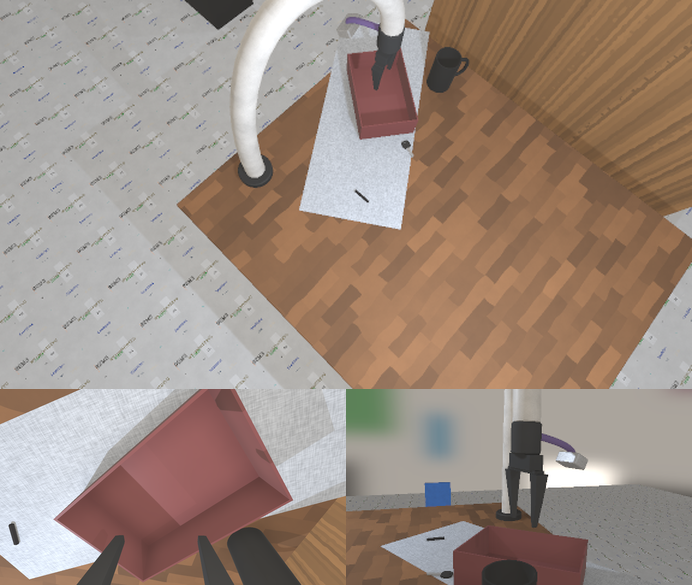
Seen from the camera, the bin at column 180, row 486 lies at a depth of 24.2 cm.
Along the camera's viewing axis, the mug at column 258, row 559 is 22.7 cm out.
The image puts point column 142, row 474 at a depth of 23.3 cm.
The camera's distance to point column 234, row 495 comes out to 24.2 cm.
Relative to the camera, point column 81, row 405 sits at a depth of 19.5 cm.
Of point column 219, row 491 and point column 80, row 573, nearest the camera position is point column 219, row 491.
